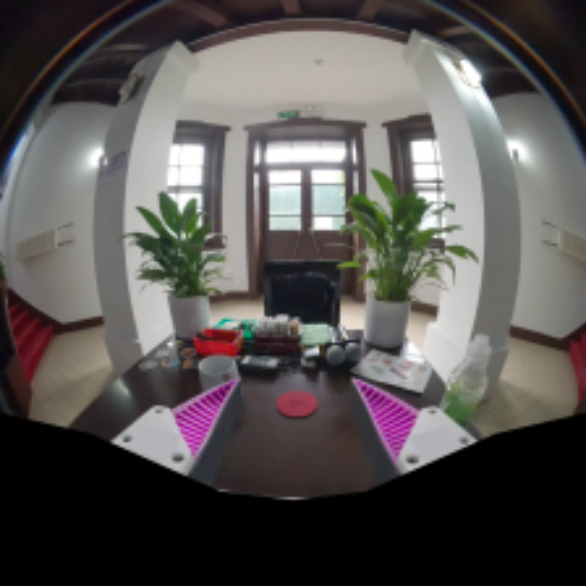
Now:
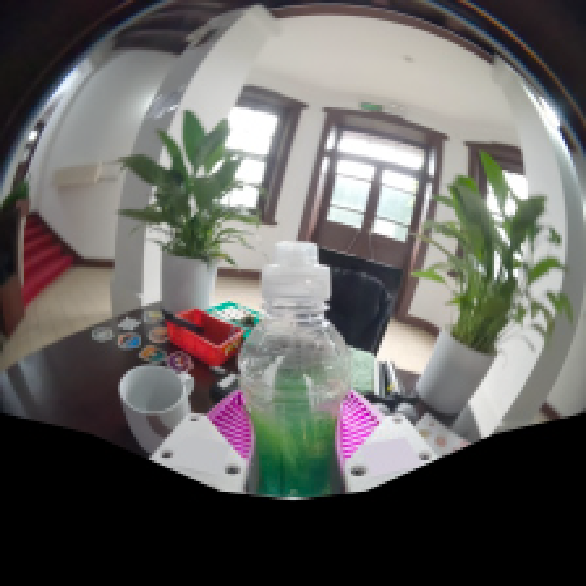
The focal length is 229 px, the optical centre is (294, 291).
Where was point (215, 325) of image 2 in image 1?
[224, 334]
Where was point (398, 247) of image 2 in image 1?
[340, 236]
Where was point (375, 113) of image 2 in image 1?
[293, 120]
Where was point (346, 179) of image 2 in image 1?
[278, 187]
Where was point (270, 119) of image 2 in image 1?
[198, 149]
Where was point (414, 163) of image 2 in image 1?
[338, 156]
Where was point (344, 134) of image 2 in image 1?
[267, 146]
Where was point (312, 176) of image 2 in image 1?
[247, 194]
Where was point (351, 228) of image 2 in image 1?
[293, 232]
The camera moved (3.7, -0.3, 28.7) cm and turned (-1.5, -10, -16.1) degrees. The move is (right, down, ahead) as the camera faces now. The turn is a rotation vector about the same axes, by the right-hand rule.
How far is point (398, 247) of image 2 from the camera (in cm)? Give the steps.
In image 1: (340, 236)
Lens distortion: too large to triangulate
Depth ~ 323.3 cm
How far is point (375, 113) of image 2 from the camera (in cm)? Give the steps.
In image 1: (293, 120)
Lens distortion: too large to triangulate
Depth ~ 243.5 cm
